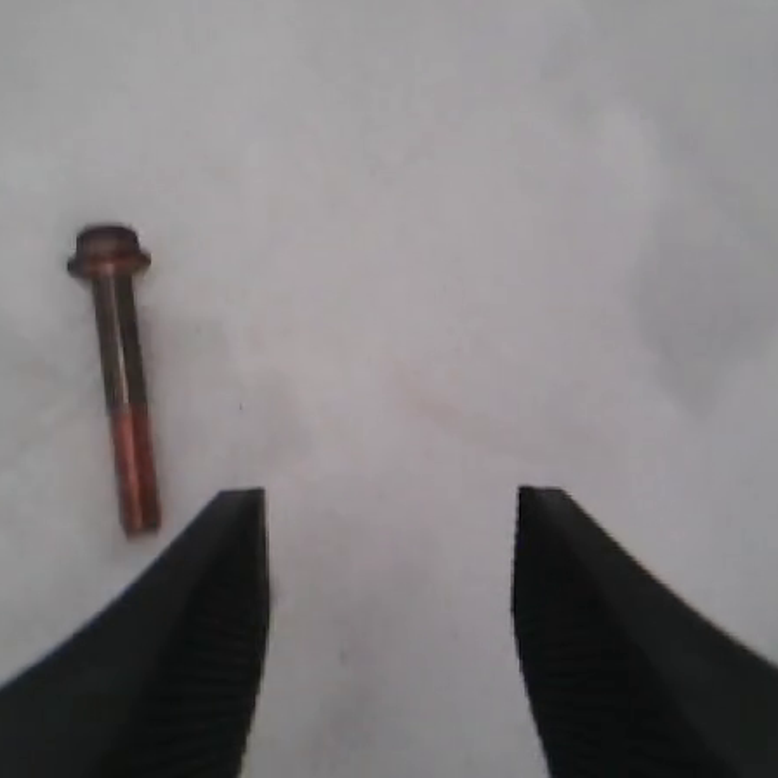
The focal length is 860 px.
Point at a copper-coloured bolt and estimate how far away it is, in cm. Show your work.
Pixel: (120, 370)
Opposite edges: (107, 224), (120, 522)
Size in the image = sqrt((120 - 107)**2 + (522 - 224)**2) = 298 px
Physical size ~ 6.5 cm
Distance from the camera = focal length * physical size / size in the image = 860 * 6.5 / 298 = 18.8 cm
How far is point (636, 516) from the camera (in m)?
0.244
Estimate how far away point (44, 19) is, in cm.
20.8
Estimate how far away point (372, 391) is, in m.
0.219
